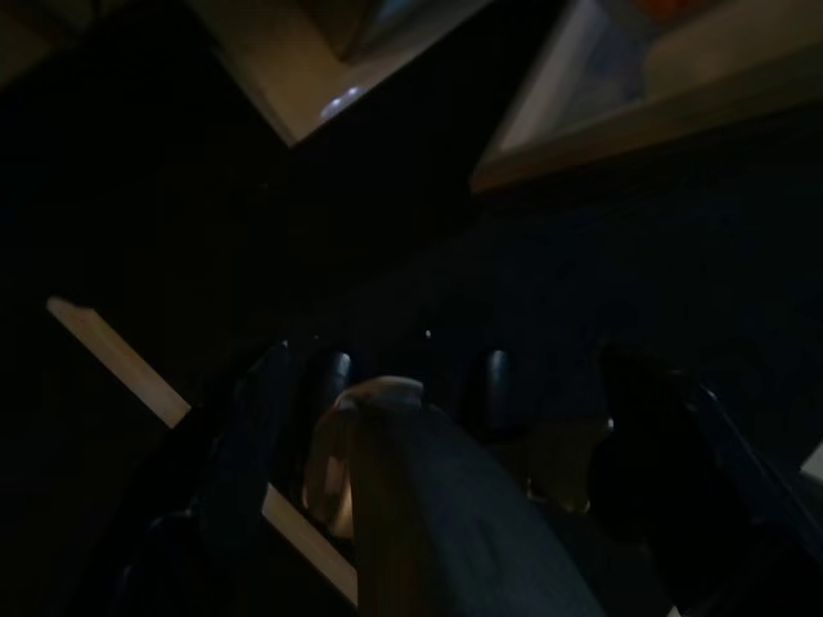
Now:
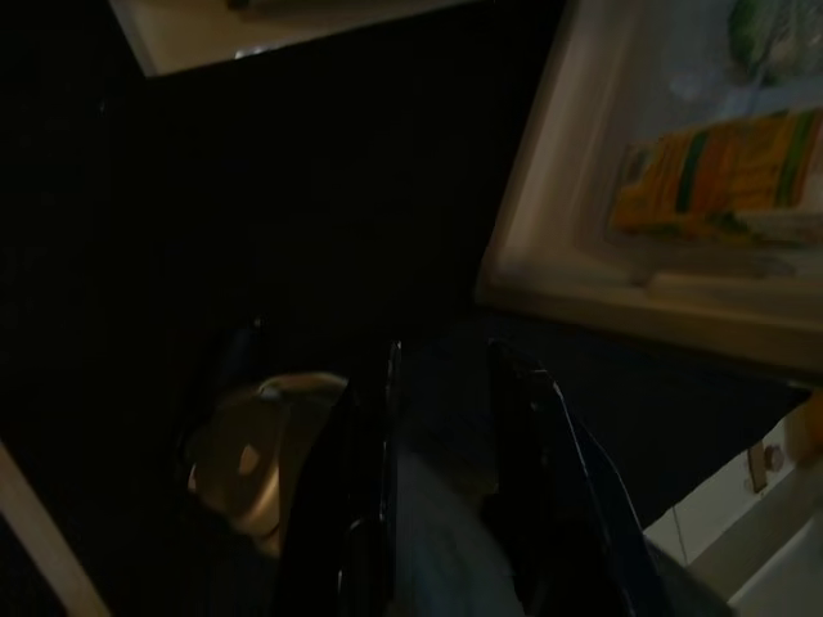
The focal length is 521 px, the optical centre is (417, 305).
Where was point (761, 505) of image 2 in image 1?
out of view
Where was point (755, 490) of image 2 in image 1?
out of view
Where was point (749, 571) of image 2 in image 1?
out of view
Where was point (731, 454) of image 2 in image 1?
out of view
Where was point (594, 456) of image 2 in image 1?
on the gripper
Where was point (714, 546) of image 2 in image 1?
out of view
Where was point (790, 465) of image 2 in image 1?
out of view
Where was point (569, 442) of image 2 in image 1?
on the gripper
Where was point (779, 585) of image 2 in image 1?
out of view
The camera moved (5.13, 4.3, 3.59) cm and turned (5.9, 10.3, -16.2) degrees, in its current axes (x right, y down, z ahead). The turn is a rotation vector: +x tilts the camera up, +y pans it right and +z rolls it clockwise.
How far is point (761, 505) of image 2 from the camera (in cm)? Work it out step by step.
Match in image 1: out of view, so can't triangulate
Depth ≈ 103.5 cm
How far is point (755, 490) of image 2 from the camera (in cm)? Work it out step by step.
Match in image 1: out of view, so can't triangulate
Depth ≈ 103.2 cm
